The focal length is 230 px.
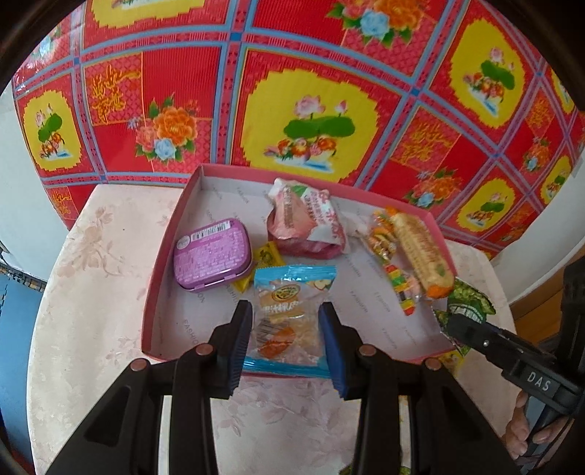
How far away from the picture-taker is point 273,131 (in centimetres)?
17.1

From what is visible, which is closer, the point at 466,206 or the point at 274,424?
the point at 274,424

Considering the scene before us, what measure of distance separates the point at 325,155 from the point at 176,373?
7.78 inches

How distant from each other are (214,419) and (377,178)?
25.4cm

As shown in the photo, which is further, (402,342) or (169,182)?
(169,182)

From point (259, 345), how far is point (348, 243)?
0.128m

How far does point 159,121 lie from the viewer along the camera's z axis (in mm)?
149

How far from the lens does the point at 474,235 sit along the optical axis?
0.283 m

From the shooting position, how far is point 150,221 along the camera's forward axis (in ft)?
0.585

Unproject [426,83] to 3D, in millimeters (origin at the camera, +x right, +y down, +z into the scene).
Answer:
(119, -138, 118)

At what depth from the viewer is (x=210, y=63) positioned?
11.5cm

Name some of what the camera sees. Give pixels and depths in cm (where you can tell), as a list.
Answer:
- pink tray (161, 256): 13.3 cm
- purple tin (212, 254): 14.5 cm
- colourful candy strip (395, 278): 18.8 cm
- orange biscuit pack (421, 252): 17.3 cm
- clear blue-edged snack packet (289, 311)
- small yellow candy (269, 258): 16.3 cm

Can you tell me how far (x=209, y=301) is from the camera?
152mm

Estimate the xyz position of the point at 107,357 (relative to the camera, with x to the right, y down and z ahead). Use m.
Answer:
(-0.124, 0.076, 0.107)

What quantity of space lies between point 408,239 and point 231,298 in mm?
164

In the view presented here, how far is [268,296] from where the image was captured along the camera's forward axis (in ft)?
0.373

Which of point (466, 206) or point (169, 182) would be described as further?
point (466, 206)

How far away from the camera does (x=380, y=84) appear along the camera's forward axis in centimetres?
12.9
